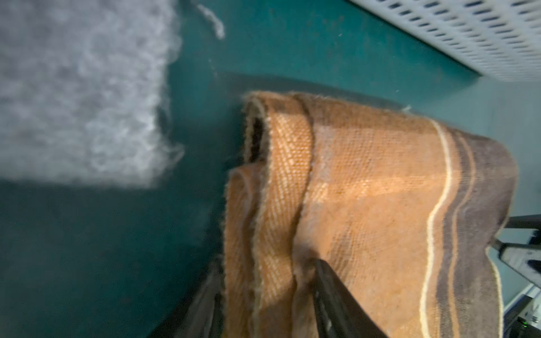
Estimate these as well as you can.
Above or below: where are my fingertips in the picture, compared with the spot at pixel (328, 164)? Below
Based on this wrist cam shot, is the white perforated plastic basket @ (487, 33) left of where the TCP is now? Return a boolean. False
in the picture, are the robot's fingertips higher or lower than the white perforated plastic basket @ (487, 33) Lower
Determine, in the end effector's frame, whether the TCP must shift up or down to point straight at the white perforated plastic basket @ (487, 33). Up
